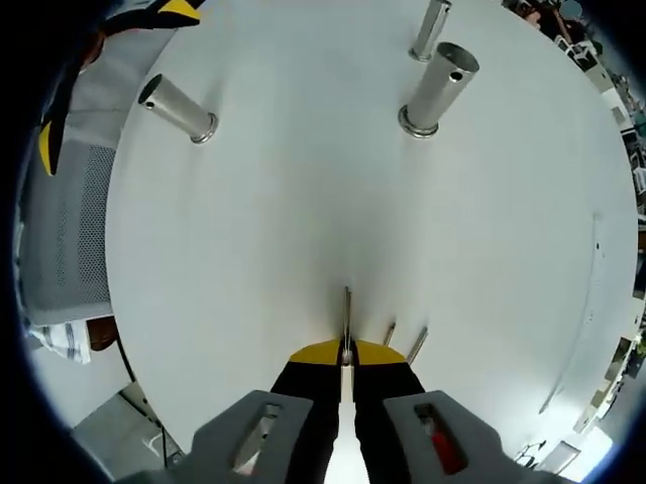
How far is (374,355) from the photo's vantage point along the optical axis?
90mm

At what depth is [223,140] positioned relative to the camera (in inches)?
4.66

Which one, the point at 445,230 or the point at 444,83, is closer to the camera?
the point at 444,83

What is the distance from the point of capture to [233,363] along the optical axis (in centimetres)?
12.7

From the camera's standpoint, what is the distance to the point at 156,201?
0.122 m

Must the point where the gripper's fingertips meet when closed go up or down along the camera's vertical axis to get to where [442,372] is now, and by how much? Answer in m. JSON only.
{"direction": "down", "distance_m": 0.030}

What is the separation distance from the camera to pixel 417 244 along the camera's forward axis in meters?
0.118

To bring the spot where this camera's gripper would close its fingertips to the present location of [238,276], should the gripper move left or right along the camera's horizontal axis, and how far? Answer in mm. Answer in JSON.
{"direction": "left", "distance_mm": 65}

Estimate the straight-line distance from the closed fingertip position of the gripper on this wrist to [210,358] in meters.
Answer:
0.105

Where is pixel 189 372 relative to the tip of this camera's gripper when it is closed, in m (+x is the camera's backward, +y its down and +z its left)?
(-0.005, 0.049, 0.134)

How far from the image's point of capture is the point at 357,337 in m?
0.122

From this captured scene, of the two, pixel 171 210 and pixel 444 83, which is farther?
pixel 171 210

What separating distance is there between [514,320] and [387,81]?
203 millimetres

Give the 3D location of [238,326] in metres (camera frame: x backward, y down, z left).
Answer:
(-0.125, 0.053, 0.065)

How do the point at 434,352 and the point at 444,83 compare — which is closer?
the point at 444,83

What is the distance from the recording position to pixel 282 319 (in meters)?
0.123

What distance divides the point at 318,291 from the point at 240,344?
69mm

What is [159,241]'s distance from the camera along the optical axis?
124 mm

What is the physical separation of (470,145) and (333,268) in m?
0.124

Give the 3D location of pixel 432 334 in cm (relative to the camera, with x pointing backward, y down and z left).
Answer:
(-12.0, 5.7, -6.2)

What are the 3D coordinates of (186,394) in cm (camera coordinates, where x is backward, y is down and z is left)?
(-13.3, 14.7, 15.0)

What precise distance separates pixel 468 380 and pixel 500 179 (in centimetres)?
15.5

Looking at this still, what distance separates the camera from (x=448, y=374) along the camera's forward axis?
0.400ft

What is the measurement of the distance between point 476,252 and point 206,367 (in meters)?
0.217

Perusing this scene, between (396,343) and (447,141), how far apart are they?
13.4 centimetres
